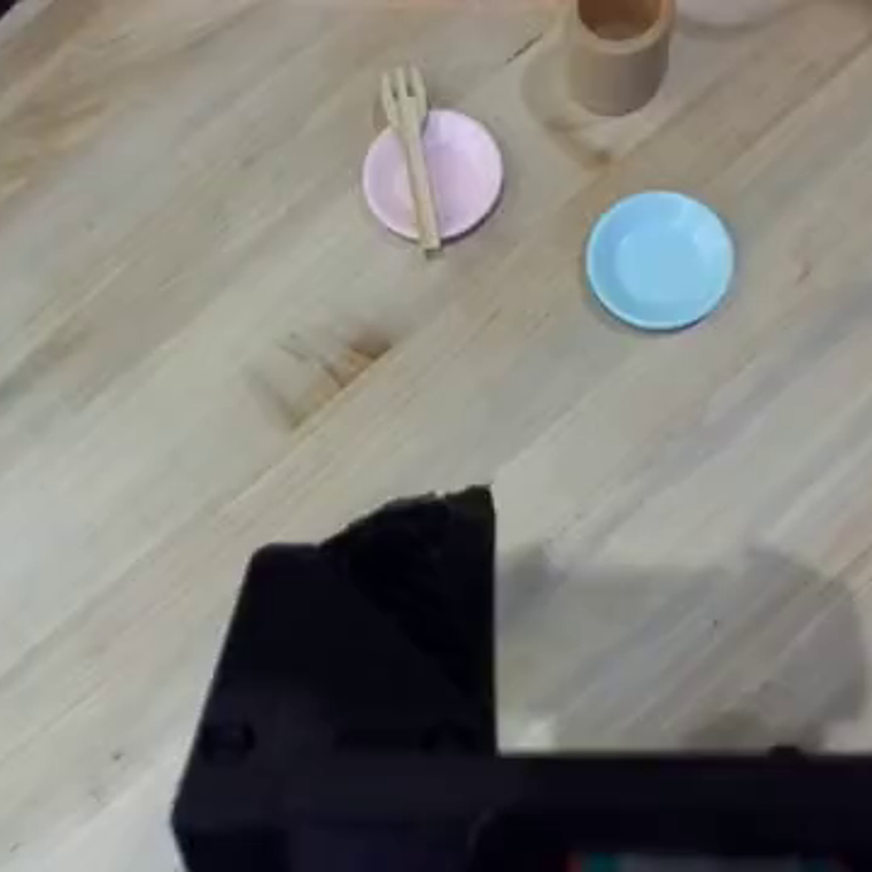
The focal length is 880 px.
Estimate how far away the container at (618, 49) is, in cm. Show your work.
Real size ≈ 5.6 cm
Edge pixels: (563, 59), (667, 59)
Apparent size = 667 - 563 = 104 px
Distance = focal length × real size / apparent size = 880 × 5.6 / 104 = 47.4 cm
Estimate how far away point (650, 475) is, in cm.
46.5
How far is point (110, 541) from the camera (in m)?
0.48
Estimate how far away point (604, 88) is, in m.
0.48
